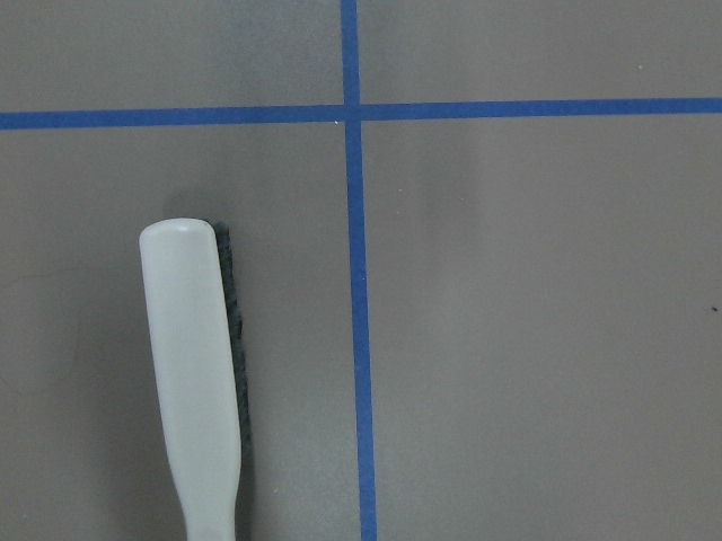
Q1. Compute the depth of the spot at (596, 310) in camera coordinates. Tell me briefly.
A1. About 334 mm.

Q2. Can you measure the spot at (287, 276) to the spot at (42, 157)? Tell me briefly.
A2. Roughly 160 mm.

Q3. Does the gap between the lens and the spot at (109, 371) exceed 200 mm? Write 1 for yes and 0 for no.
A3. 1

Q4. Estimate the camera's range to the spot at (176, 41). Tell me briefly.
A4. Close to 313 mm.

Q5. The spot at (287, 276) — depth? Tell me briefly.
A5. Looks like 320 mm.

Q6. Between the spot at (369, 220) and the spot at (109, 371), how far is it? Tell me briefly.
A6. Estimated: 181 mm.

